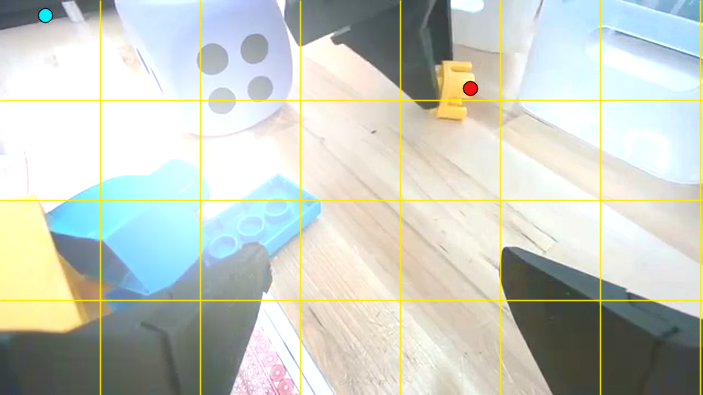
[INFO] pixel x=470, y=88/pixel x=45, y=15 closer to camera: pixel x=470, y=88
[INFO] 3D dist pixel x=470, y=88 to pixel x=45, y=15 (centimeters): 41.1
